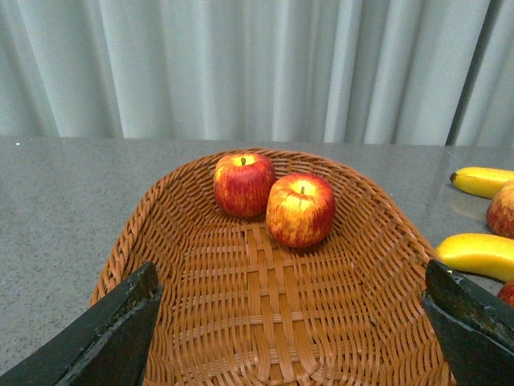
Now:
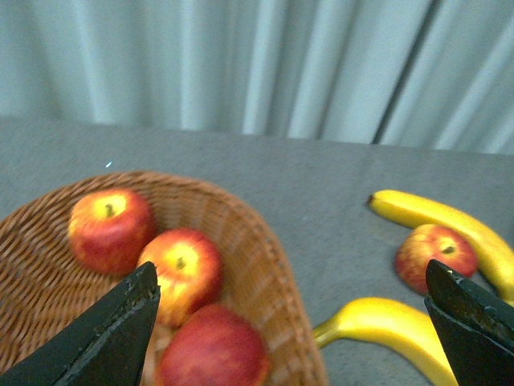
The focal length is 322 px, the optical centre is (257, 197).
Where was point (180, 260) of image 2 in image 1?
[302, 188]
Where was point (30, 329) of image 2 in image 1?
[189, 248]
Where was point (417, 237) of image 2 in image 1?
[505, 188]
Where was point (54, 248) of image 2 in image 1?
[199, 199]
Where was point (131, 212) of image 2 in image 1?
[260, 162]
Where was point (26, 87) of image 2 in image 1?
[155, 115]
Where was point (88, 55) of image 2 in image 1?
[204, 85]
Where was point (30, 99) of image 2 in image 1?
[156, 125]
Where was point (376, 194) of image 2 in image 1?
[458, 171]
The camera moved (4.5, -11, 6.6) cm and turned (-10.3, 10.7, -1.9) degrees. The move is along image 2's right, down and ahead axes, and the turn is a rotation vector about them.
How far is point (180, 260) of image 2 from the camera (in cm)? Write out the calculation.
In image 1: (302, 188)
Lens distortion: small
With the camera's turn undone = (302, 188) rotated by (10.3, -10.7, 1.9) degrees = (243, 130)
Shift in y = 130 − 260 = -130 px
Pixels from centre = 130 − 197 = -67 px
Depth = (focal length × move down − pixels from centre × move ahead) / shift = (322 × (-11) − (-67) × 6.6) / (-130) = (-3542 − (-442.2)) / (-130) = -3099.8 / (-130) = 23.8 cm
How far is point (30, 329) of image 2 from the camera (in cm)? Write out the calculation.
In image 1: (189, 248)
Lens distortion: small
With the camera's turn undone = (189, 248) rotated by (10.3, -10.7, 1.9) degrees = (123, 187)
Shift in y = 187 − 329 = -142 px
Pixels from centre = 187 − 197 = -10 px
Depth = (focal length × move down − pixels from centre × move ahead) / shift = (322 × (-11) − (-10) × 6.6) / (-142) = (-3542 − (-66)) / (-142) = -3476 / (-142) = 24.5 cm
